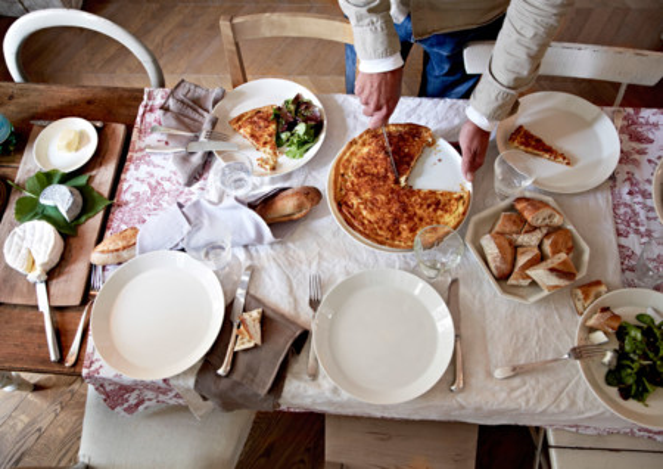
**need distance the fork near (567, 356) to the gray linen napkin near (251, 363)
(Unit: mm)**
Around 558 millimeters.

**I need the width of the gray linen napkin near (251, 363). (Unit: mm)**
About 198 millimeters.

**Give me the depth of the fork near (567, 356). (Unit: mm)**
1108 millimeters from the camera.

